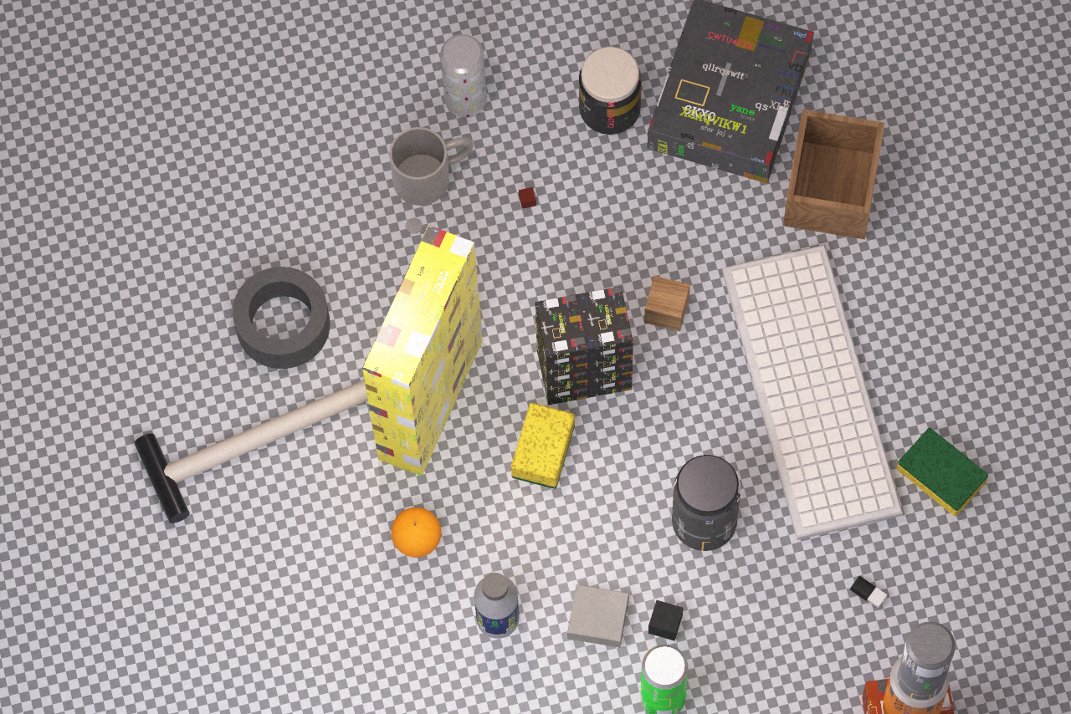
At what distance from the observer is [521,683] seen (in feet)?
13.77

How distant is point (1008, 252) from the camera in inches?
172.65

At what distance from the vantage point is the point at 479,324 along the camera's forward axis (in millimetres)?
4294

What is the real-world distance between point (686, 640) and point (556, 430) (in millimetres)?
295

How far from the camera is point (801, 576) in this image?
423.9 centimetres

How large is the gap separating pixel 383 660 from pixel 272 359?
0.40 meters

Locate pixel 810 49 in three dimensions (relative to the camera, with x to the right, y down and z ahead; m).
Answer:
(0.344, -0.384, 4.464)

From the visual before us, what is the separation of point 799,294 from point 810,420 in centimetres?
16.4

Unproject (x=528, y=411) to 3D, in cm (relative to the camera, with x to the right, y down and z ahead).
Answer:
(-0.9, 6.6, 427.8)

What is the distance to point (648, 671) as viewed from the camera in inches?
159.86

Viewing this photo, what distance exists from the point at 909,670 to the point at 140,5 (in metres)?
1.36

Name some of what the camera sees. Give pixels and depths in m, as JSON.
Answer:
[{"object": "sponge", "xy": [543, 446], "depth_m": 4.261}, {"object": "box", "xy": [424, 350], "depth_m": 4.020}]

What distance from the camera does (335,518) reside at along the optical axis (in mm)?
4275

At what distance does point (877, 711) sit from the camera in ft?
13.47

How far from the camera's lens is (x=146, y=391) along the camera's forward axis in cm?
433.8
